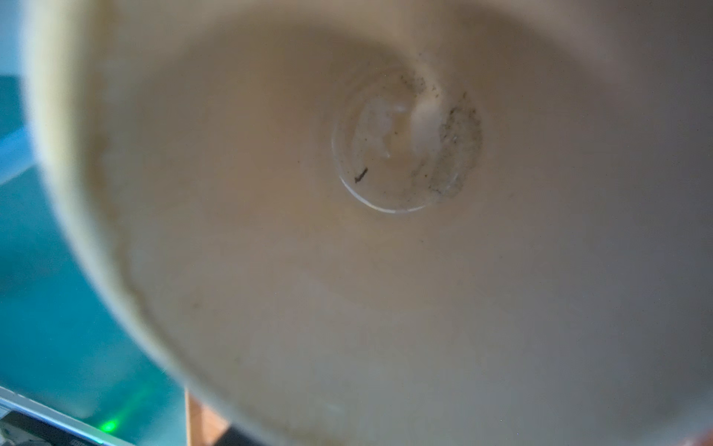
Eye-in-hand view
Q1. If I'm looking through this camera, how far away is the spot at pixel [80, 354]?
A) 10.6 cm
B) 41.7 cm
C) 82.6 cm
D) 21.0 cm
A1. D

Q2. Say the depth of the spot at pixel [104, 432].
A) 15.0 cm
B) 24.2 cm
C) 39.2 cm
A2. B

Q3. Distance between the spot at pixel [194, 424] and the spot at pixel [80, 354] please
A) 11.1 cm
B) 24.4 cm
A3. A

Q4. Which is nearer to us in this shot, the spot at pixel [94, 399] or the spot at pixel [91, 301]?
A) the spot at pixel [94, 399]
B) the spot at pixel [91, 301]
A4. B

